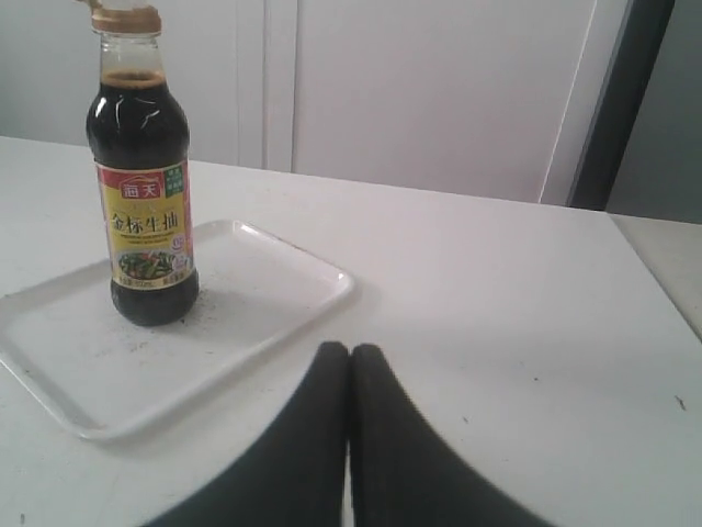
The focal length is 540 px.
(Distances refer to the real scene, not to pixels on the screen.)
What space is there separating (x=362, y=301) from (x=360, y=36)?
72.2cm

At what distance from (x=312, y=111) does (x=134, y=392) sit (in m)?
0.857

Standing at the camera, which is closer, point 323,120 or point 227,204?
point 227,204

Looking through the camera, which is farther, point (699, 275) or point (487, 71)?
point (487, 71)

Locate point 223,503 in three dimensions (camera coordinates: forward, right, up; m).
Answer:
(0.061, -0.014, -0.029)

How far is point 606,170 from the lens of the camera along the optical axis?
1.045m

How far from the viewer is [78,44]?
45.23 inches

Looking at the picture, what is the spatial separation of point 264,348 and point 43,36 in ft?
3.518

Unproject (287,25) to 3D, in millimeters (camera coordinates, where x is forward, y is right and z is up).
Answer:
(1070, -121, 422)

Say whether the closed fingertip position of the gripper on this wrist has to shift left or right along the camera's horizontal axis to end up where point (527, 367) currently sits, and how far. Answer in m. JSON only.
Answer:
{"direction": "right", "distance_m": 0.139}

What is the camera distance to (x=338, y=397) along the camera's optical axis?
3.60 inches

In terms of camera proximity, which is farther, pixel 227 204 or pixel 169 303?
pixel 227 204

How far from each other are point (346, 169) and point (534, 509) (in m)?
0.921

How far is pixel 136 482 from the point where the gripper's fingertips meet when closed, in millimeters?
245

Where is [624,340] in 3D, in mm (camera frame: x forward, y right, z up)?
(468, 236, -86)

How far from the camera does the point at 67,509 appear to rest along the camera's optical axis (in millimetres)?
289

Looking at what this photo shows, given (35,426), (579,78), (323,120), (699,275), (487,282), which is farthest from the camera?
(323,120)

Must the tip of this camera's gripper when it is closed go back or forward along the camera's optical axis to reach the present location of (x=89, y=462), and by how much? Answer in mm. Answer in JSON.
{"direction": "forward", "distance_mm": 195}

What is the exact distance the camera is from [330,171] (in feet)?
3.889

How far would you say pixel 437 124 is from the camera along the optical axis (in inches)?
42.95

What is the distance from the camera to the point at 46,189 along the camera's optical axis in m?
0.631

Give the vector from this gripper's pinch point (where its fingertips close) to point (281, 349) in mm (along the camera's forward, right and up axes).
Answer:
(297, -52, -53)

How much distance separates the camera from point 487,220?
665mm

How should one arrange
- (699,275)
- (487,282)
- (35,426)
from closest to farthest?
1. (35,426)
2. (487,282)
3. (699,275)

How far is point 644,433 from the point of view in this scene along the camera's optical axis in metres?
0.375

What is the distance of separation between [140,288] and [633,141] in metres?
0.928

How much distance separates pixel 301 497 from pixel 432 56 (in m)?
1.058
